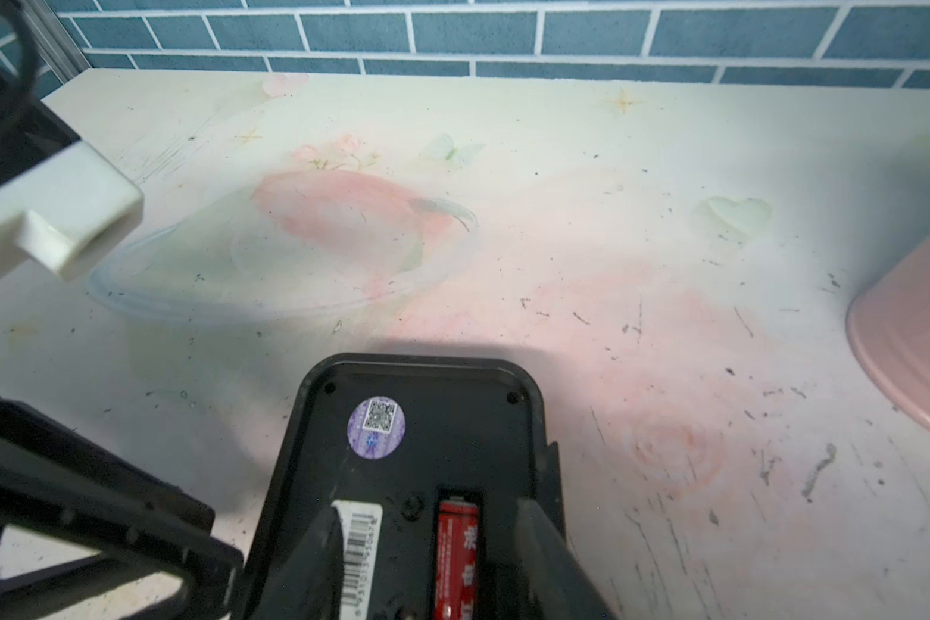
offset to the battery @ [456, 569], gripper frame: 0.5 inches right; 1.7 inches down; 0.6 inches forward
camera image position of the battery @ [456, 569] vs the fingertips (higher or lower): lower
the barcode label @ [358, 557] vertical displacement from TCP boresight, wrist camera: 1.7 inches down
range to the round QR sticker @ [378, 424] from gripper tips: 2.5 inches
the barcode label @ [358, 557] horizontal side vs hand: left
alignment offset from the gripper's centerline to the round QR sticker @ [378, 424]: 0.7 inches left; 1.1 inches down
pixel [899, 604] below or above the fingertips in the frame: below
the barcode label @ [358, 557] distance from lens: 5.2 inches
